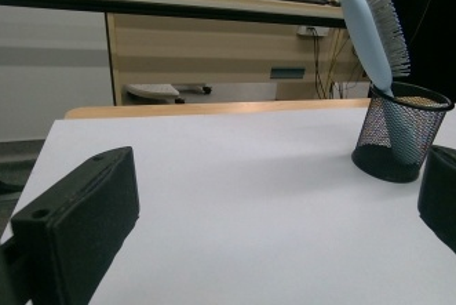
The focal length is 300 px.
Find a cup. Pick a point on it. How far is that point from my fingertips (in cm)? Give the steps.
Where the fingertips would meet: pixel (271, 159), depth ≈ 11.4 cm
Cup: pixel (404, 116), depth ≈ 31.8 cm
Ahead = object depth - fingertip depth = 31.8 - 11.4 = 20.4 cm
Right of the fingertips ≈ 15.9 cm
Down from the fingertips ≈ -3.2 cm
Distance = √(ahead² + right² + down²) = √(20.4² + 15.9² + (-3.2)²) = 26.1 cm
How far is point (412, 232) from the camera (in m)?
0.280
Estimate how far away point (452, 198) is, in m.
0.079
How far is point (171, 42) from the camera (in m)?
1.395
